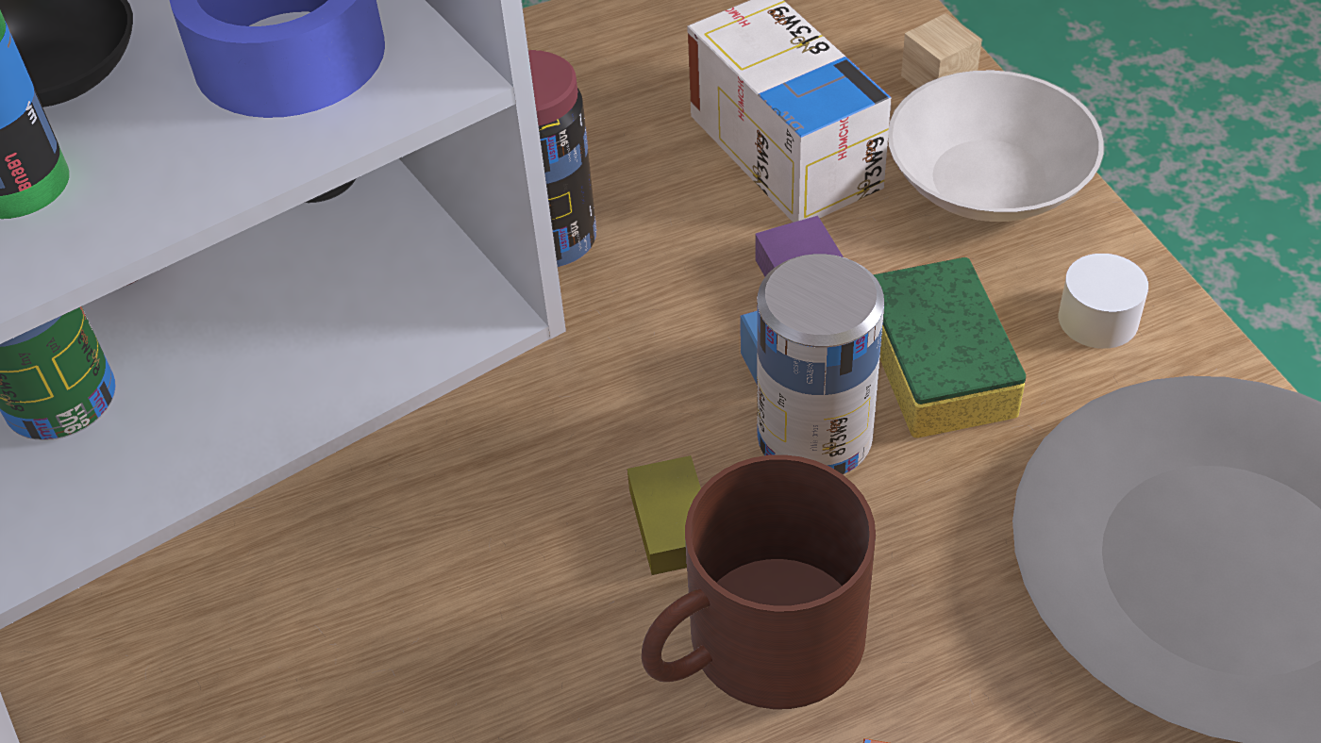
Work out whether the cube at pixel (939, 51) or the block at pixel (663, 509) is the more distant one. -> cube
camera to the can at pixel (818, 359) distance pls
Give it in millimeters. Digits only. -> 829
What's the distance from my viewpoint to the bowl at pixel (994, 144) (millimeters)? Digits only. -> 1082
Report the point-to-point distance between pixel (126, 268) and the can at pixel (818, 359). Give it in millimeters. Digits only. -> 344
How much distance separates the camera from pixel (951, 425) (millimeters)? Digits only. -> 924
